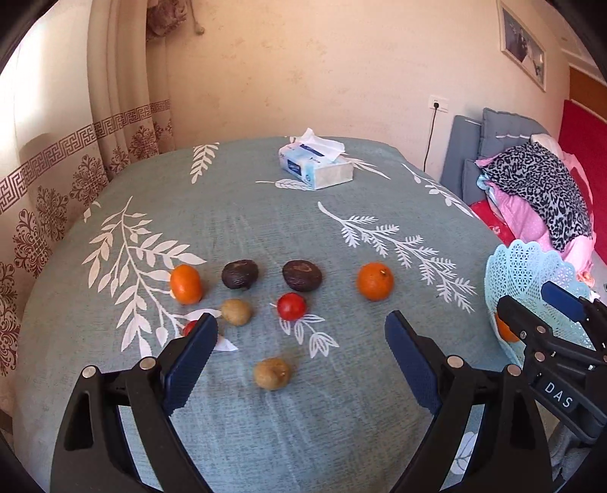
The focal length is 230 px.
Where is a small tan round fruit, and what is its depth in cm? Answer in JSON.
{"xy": [272, 372], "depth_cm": 15.8}
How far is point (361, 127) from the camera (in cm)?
114.4
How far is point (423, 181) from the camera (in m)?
0.47
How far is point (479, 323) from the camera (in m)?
0.20
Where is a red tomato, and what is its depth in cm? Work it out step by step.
Position in the image: (291, 307)
Edge pixels: (277, 306), (306, 306)
Size in pixels = 306 - 277 = 29 px
Physical size ≈ 2.7 cm
Depth = focal length · physical size / size in pixels = 230 · 2.7 / 29 = 21.4 cm
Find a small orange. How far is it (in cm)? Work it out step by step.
Position in the image: (376, 280)
Edge pixels: (375, 262), (375, 300)
Size in pixels = 300 - 262 = 38 px
Physical size ≈ 3.9 cm
Depth = focal length · physical size / size in pixels = 230 · 3.9 / 38 = 23.6 cm
